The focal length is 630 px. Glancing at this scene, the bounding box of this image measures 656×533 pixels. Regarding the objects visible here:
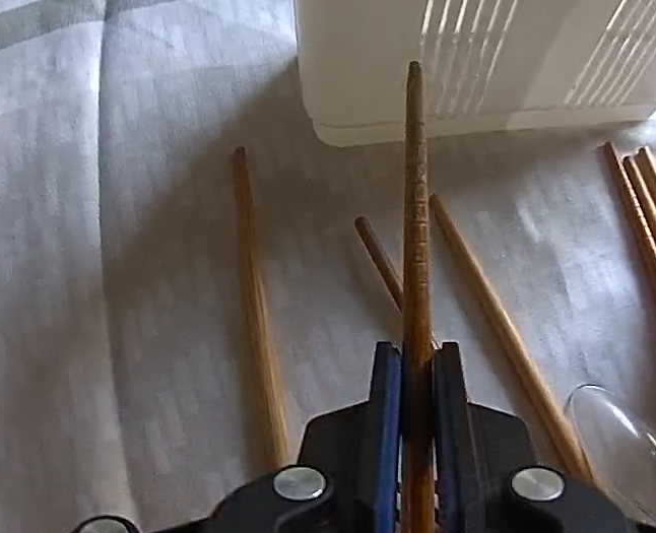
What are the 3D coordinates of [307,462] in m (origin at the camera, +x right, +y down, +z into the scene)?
(-0.004, 0.030, 0.093)

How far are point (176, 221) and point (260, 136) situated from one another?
1.66 inches

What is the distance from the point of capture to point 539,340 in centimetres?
19.1

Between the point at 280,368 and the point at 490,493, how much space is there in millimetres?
111

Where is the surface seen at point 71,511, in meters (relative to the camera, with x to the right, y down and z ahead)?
(-0.082, 0.077, 0.174)

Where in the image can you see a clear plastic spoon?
(633, 450)

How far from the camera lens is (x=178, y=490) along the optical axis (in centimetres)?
17.7

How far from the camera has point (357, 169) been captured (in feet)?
0.691

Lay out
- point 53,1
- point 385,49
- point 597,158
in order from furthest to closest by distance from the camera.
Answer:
point 53,1
point 597,158
point 385,49

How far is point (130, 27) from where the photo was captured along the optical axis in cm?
23.3

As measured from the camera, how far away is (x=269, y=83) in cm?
22.3

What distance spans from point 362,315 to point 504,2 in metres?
0.102

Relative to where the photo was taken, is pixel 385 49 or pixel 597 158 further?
pixel 597 158

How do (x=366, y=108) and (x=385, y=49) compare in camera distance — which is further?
(x=366, y=108)

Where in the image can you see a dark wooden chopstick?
(416, 196)

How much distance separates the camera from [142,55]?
22.8cm

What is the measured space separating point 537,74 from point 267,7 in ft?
0.380

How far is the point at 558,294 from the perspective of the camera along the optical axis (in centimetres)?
19.5

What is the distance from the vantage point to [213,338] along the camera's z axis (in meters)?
0.193
